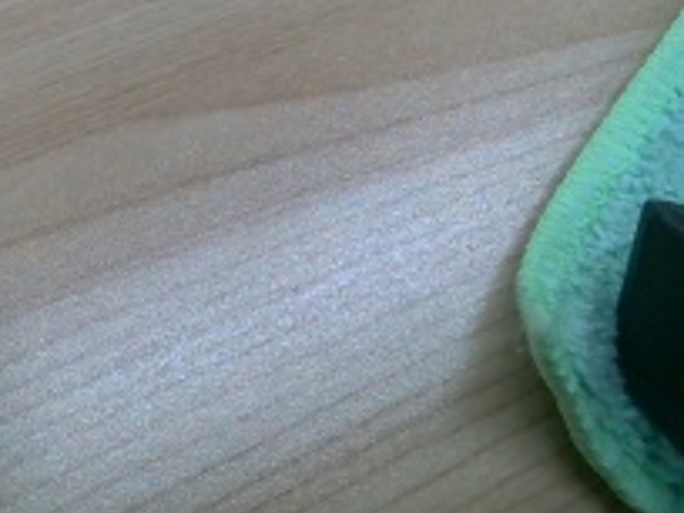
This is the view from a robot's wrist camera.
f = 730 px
Operator: distance from point (551,5) to point (105,447)? In cm, please. Reply in plain English.
Robot: I get 10.0 centimeters.
Operator: what is distance of point (31,434) to the camera
In cm, please. Reply in plain English.
Robot: Looks like 8.7 centimeters.
Operator: From this vantage point, how far off is point (551,5)? In cm, please. Reply in plain English.
Robot: That's 12.8 centimeters.
Operator: How distant is point (102,222) from point (437,450)? In cm, please. Reply in plain English.
Robot: Roughly 5.4 centimeters.
Operator: How far away from the viewer does point (497,393) sit? In cm, please. Reply in plain English.
Robot: 10.1 centimeters.
Operator: Depth to point (437,450), please. In cm, please. Reply in plain English.
Robot: It's roughly 9.7 centimeters from the lens.
Operator: Give me the direct distance from point (497,393) to point (31,434). In cm, please. Reply in plain English.
Robot: Around 6.1 centimeters.
